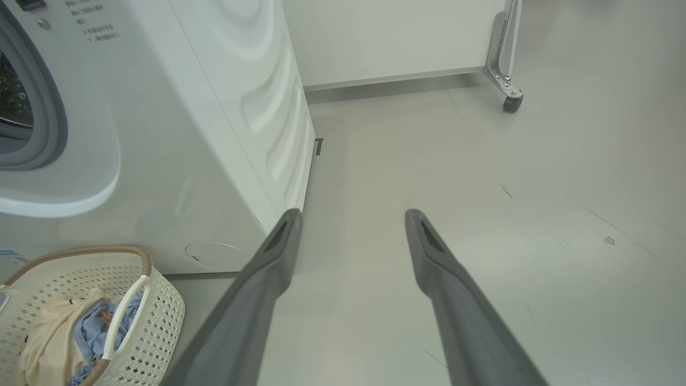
Input: Check which of the black caster at pixel (512, 103) and the point at (188, 133) is farther from the camera.
Output: The black caster at pixel (512, 103).
Input: Need the closer of the metal leg at pixel (500, 59) and the point at (378, 247) to the camera.
Output: The point at (378, 247).
Input: Say which is nearer to the lens: the point at (356, 231) or the point at (194, 19).
Output: The point at (194, 19).
Input: Camera-wise, the point at (348, 112) or the point at (617, 241), which is closer?
Output: The point at (617, 241).
Input: Need depth of the point at (83, 281) from the camera. Answer in centimeters. Round it.
Output: 46 cm.
Input: Give the 3D distance separating the metal leg at pixel (500, 59) and the black caster at pixel (512, 103). Answer in centimeters. Round it.
Output: 18 cm.
Input: So how far is the point at (194, 19) from the point at (348, 112), in centimeters? Round it.
Output: 66 cm.
